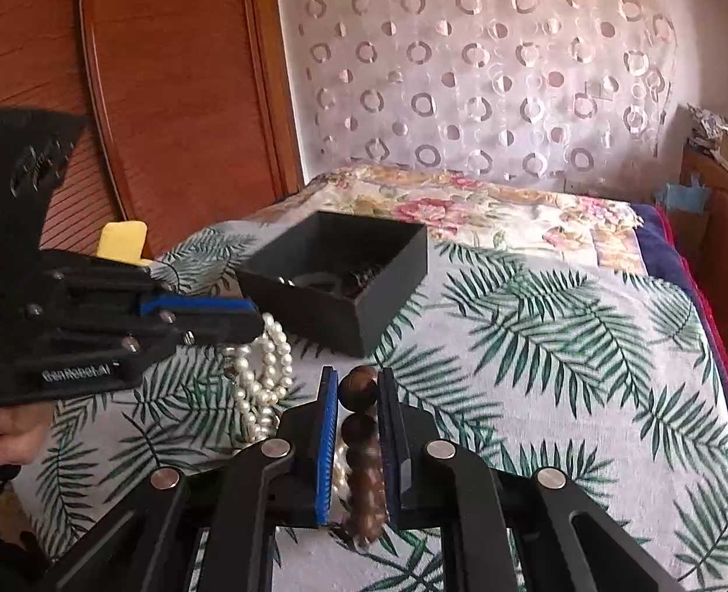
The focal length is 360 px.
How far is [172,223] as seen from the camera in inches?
39.52

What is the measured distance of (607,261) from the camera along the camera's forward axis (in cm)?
83.7

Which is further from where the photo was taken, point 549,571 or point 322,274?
point 322,274

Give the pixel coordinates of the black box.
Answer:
[336, 271]

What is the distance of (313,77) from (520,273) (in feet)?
7.333

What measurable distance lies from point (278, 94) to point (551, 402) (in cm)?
231.0

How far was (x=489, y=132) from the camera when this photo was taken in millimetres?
1817

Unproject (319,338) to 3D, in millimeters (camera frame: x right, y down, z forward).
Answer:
(-36, 34, 287)

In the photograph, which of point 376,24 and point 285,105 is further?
point 285,105

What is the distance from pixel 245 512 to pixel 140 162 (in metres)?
1.088

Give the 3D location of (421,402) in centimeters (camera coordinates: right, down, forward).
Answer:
(3.8, 7.1, 23.2)

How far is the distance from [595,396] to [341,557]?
195 mm

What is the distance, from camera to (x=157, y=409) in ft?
0.802

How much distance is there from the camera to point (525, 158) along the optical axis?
5.955 ft

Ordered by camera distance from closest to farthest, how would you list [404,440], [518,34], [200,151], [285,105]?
[404,440], [200,151], [518,34], [285,105]

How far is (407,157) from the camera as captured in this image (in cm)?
211.0

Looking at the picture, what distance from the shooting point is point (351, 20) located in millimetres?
1697

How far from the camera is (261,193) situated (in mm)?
1381
